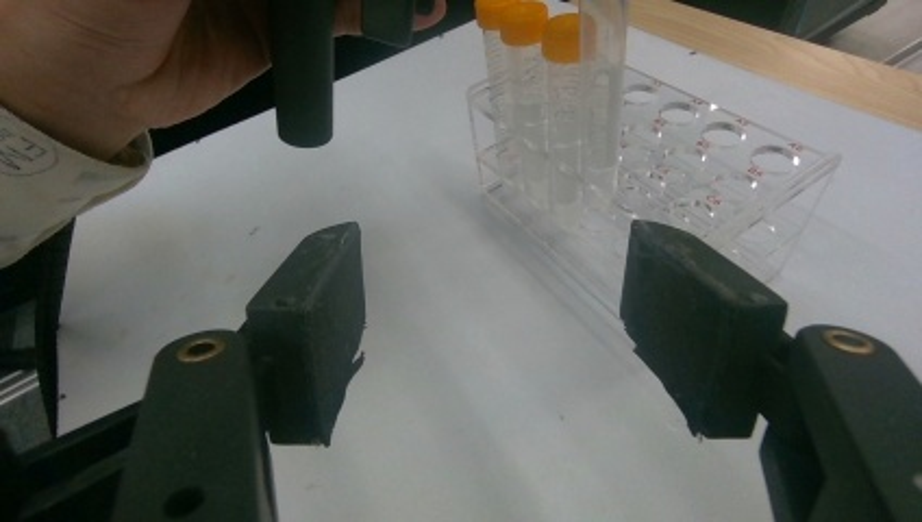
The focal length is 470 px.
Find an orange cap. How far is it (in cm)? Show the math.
Location: (516, 31)
Edge pixels: (501, 23), (544, 23)
Apparent span = 544 - 501 = 43 px
True span ~ 1.9 cm
Distance from the camera = focal length * true span / apparent span = 470 * 1.9 / 43 = 20.8 cm
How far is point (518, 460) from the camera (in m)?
0.198
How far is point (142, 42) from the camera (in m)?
0.151
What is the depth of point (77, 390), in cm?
25.6
